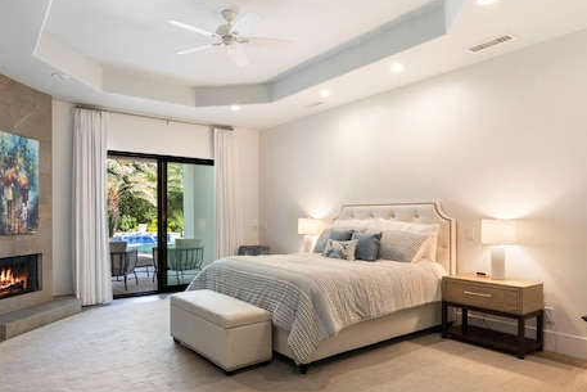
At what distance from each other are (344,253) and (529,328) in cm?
190

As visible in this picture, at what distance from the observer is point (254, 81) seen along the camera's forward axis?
5739 mm

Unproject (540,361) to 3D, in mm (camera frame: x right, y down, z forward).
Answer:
(2102, 1426, 3377)

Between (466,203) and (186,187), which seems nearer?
(466,203)

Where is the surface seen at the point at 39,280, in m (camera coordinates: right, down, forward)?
(-3.30, 1.10, 4.92)

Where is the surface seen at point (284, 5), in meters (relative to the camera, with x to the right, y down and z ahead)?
(-0.09, -1.69, 3.68)

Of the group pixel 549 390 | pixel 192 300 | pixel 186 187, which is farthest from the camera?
pixel 186 187

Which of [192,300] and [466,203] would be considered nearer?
[192,300]

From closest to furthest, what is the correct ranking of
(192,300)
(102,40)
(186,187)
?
(192,300) → (102,40) → (186,187)

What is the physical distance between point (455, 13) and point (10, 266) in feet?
17.6

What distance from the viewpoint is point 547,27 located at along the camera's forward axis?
359cm

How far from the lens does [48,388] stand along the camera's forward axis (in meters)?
2.72

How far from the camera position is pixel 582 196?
3.56 m

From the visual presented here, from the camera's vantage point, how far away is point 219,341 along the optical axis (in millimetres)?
3036

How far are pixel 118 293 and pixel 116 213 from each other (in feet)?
4.16

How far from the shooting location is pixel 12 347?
3.62 meters

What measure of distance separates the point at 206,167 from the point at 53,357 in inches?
166

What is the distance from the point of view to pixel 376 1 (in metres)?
3.65

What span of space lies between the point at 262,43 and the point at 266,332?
8.37 ft

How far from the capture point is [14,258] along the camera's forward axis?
463 cm

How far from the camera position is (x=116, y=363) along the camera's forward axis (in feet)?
10.6

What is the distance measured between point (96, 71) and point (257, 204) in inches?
141

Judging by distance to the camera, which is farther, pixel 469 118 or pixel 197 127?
pixel 197 127
